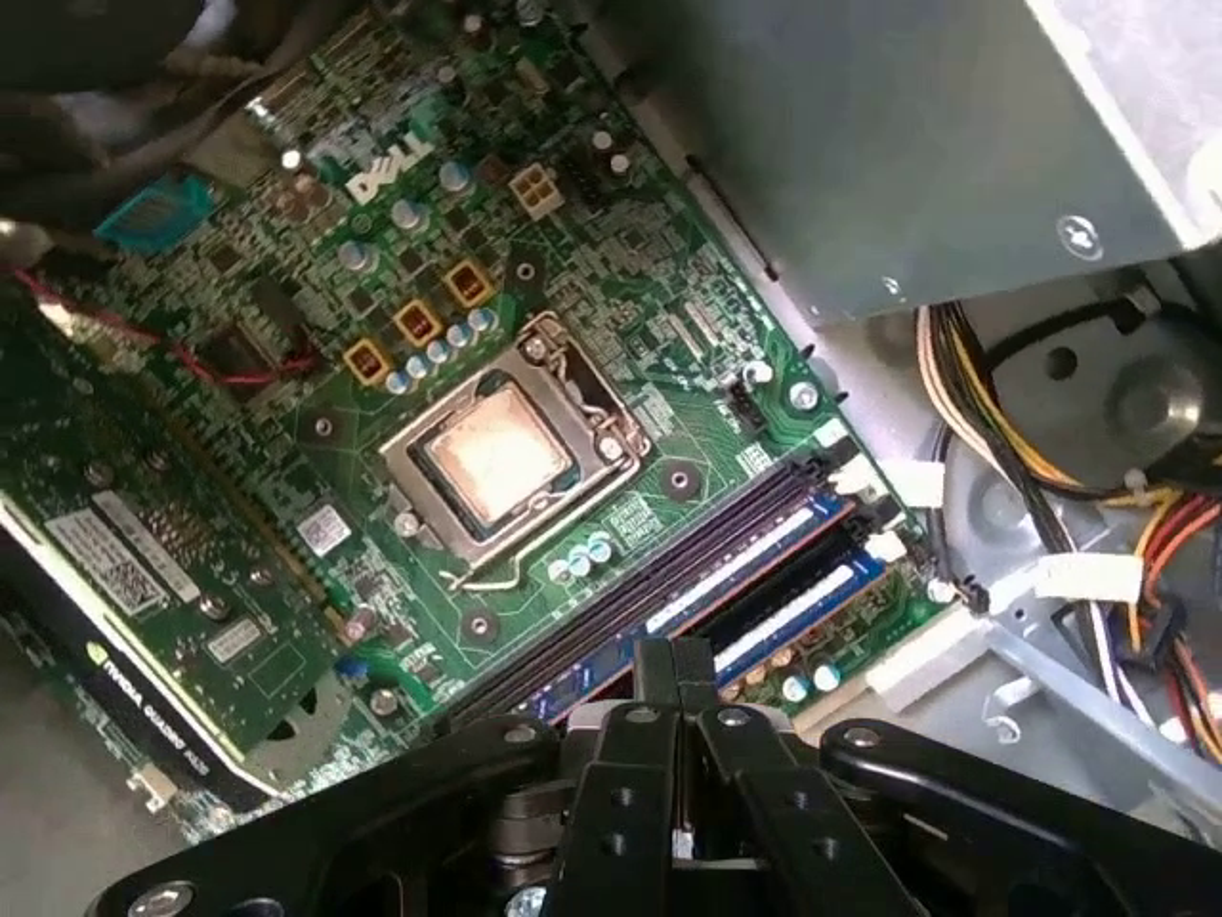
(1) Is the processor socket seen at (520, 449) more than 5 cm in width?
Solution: yep
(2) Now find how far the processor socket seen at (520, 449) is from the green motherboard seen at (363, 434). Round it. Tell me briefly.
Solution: Roughly 5 cm.
